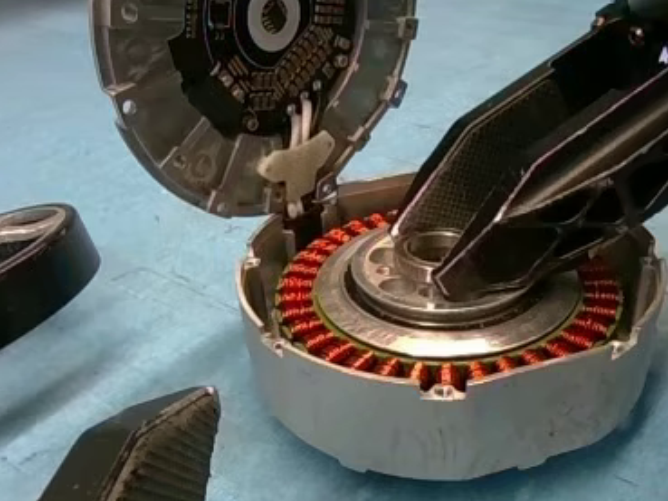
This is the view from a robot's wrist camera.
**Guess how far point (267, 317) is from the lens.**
177 millimetres

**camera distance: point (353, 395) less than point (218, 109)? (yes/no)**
yes

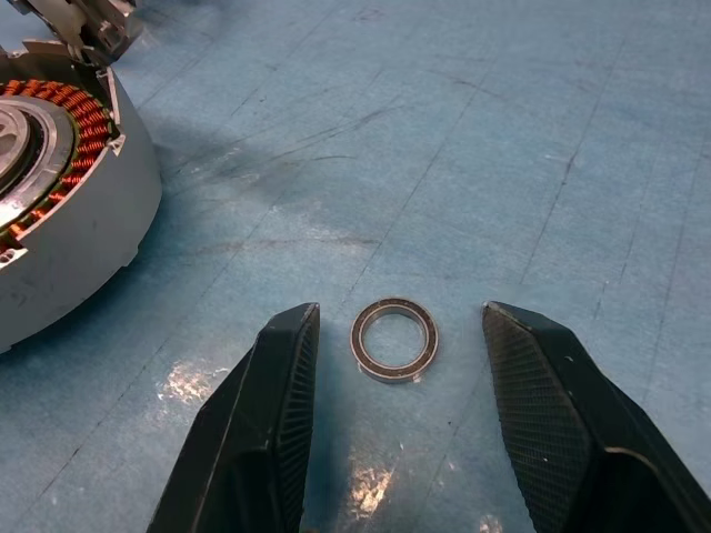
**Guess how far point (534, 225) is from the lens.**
120 millimetres

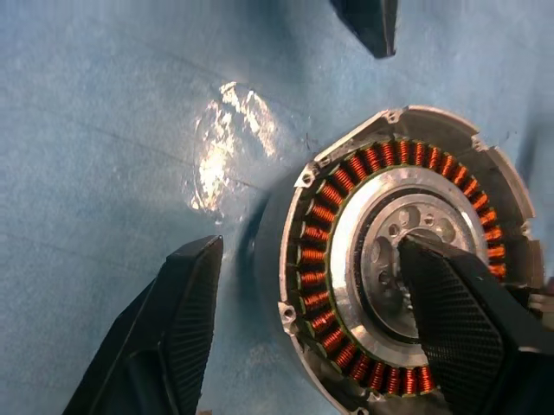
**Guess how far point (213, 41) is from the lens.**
119 millimetres

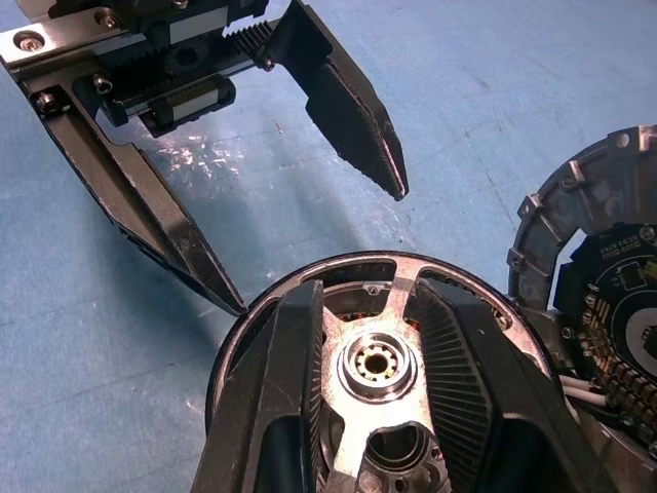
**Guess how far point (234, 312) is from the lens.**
110 millimetres

